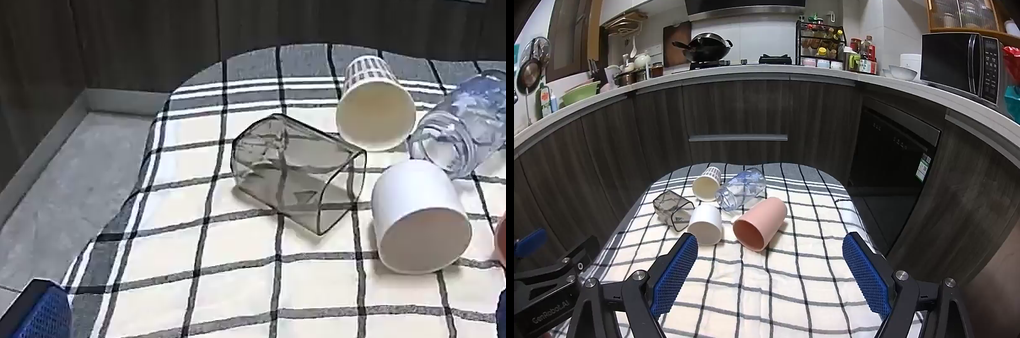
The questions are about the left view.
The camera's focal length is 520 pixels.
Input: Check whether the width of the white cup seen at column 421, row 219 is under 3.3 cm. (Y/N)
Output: N
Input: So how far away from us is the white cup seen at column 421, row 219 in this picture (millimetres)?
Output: Looks like 334 mm.
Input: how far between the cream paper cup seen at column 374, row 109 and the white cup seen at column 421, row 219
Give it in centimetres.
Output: Somewhere around 15.4 cm.
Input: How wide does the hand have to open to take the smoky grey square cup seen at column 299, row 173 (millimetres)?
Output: Best guess: 73 mm.
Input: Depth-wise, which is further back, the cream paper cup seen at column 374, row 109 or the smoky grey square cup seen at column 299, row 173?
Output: I think the cream paper cup.
